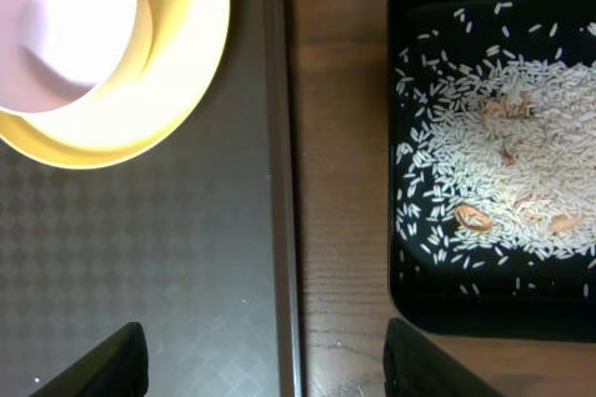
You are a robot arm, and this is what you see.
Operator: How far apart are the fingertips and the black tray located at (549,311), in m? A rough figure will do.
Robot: ~0.20 m
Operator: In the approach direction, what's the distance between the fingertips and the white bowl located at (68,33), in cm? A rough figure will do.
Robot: ~22 cm
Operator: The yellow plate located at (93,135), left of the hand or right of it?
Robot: Left
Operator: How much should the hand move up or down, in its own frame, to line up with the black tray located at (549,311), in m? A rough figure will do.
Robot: Down by 0.07 m
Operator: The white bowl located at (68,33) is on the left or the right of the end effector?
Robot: Left
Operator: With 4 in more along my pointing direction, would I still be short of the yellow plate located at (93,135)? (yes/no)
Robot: Yes
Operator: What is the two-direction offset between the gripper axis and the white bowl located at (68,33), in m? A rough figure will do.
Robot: Left by 0.13 m, up by 0.07 m
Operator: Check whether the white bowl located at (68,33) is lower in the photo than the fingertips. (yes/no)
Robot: No
